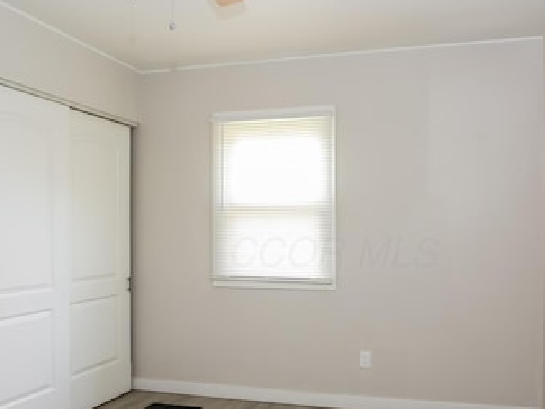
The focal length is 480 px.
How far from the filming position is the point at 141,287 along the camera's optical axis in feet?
14.0

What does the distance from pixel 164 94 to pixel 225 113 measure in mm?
604

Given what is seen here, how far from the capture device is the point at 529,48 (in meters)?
3.29

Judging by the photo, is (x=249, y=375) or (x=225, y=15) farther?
(x=249, y=375)

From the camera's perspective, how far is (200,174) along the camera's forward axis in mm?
4138

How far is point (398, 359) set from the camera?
11.2ft

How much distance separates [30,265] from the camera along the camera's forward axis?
333cm

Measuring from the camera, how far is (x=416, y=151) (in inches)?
138

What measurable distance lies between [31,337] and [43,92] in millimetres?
1605

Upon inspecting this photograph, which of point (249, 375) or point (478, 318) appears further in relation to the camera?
point (249, 375)

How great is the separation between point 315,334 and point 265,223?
3.17ft

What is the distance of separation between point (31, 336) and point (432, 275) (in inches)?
108

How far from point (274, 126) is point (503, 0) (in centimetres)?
183

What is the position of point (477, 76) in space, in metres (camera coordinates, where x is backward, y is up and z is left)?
(-3.39, 0.92, -1.48)

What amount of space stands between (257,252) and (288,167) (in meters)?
0.72

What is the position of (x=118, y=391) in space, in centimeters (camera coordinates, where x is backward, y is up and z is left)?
(-405, -156, 125)

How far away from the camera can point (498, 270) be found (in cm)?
323

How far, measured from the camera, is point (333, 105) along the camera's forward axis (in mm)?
3740

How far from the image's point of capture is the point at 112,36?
3.70 metres

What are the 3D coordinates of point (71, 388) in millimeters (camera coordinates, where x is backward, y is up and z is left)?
(-3578, -1341, 1432)
